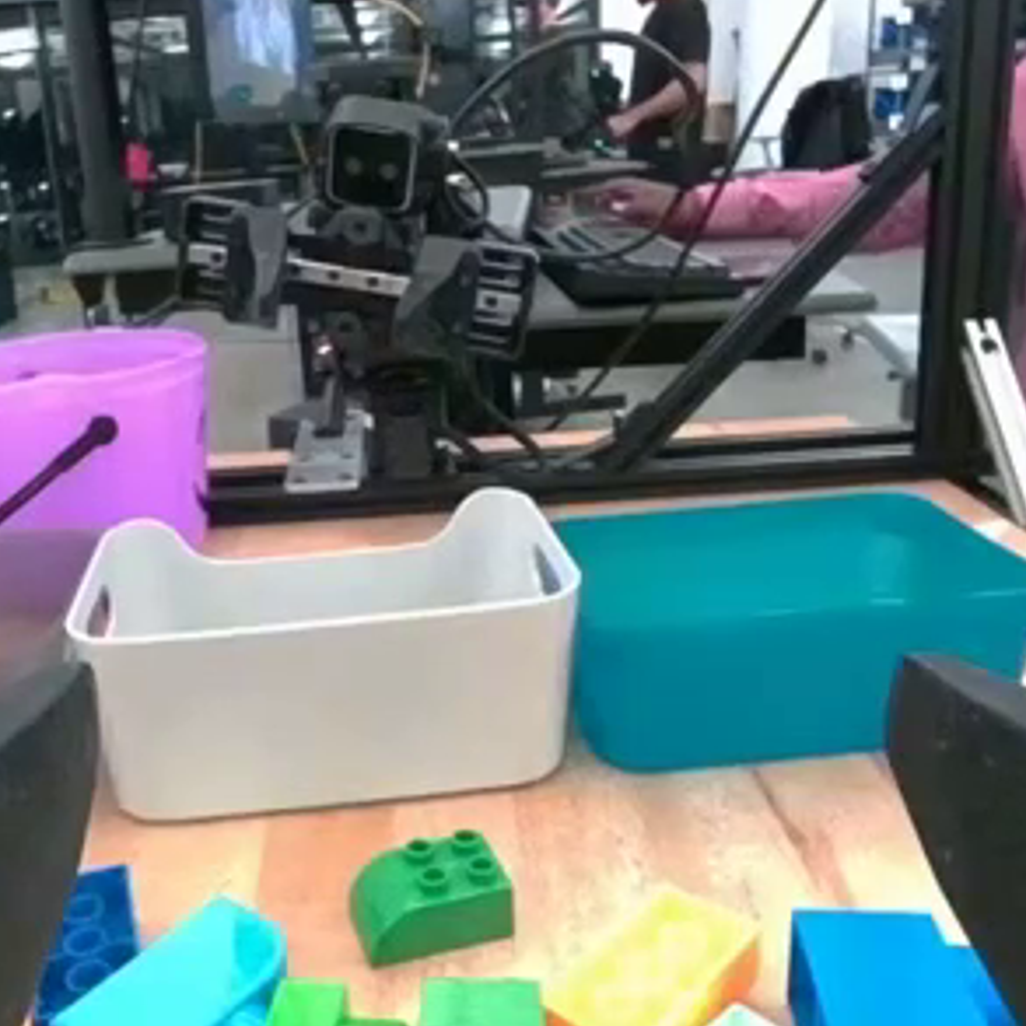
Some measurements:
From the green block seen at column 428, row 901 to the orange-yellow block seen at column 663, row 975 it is 3.0 inches.
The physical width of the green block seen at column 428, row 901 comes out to 1.4 inches.
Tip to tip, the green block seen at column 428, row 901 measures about 2.0 inches.
